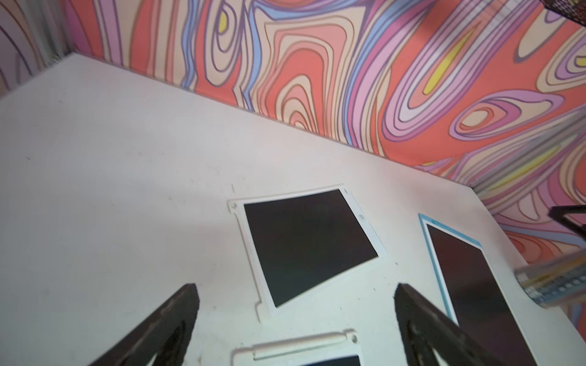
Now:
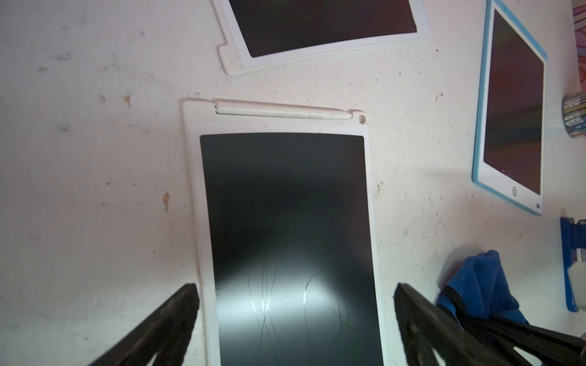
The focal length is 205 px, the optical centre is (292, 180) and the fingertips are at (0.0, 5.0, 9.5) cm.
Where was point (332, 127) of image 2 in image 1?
[333, 352]
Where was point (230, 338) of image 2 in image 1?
out of view
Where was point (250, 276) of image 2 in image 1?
out of view
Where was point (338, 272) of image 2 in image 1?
out of view
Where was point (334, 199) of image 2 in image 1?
out of view
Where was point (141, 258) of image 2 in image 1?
out of view
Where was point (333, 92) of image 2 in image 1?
[329, 318]
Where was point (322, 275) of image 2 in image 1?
out of view
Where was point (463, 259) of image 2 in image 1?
out of view
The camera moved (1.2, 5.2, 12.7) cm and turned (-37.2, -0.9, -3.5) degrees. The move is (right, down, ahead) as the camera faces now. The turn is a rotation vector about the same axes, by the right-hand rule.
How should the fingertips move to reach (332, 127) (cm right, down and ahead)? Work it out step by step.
In image 1: (333, 352)
Lens distortion: small, but non-square pixels can throw off triangulation
Depth by eye ≈ 18.3 cm
Right of the camera ≈ 3.5 cm
Down from the camera ≈ -4.4 cm
Offset = (right, down, depth) - fingertips = (3.5, -4.4, 18.3) - (0.0, 5.0, 9.5) = (3.5, -9.4, 8.8) cm
Between the fingers? no
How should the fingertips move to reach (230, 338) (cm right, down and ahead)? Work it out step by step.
In image 1: out of view, so can't triangulate
Depth by eye ≈ 14.0 cm
Right of the camera ≈ -4.2 cm
Down from the camera ≈ 10.2 cm
Offset = (right, down, depth) - fingertips = (-4.2, 10.2, 14.0) - (0.0, 5.0, 9.5) = (-4.2, 5.2, 4.5) cm
Between the fingers? no
